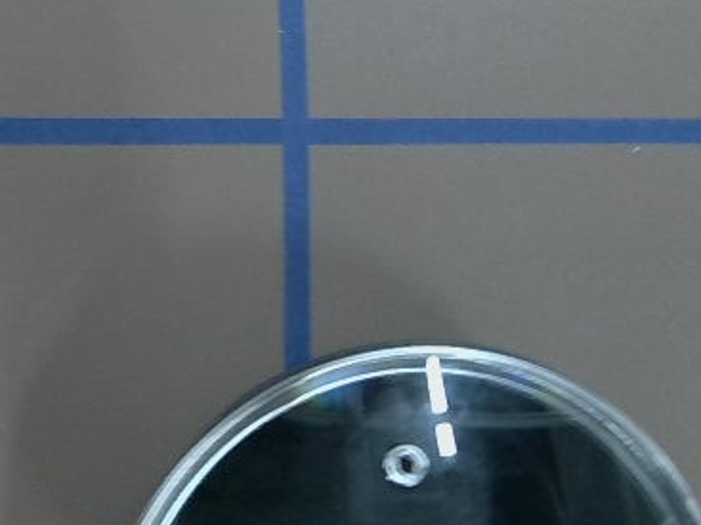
**Question:** Quick one: depth of the spot at x=535, y=327?
**Answer:** roughly 35.1 cm

**Question:** Quick one: depth of the spot at x=463, y=102?
**Answer:** roughly 35.3 cm

**Question:** Quick one: depth of the spot at x=461, y=243?
**Answer:** roughly 34.9 cm

**Question:** Quick one: depth of the spot at x=109, y=88?
**Answer:** roughly 32.9 cm

**Question:** Quick one: depth of the spot at x=512, y=298?
**Answer:** roughly 35.1 cm

**Question:** Quick one: depth of the spot at x=63, y=230?
**Answer:** roughly 32.2 cm

**Question:** From where this photo was taken, how far away is the spot at x=134, y=147?
**Answer:** roughly 32.9 cm

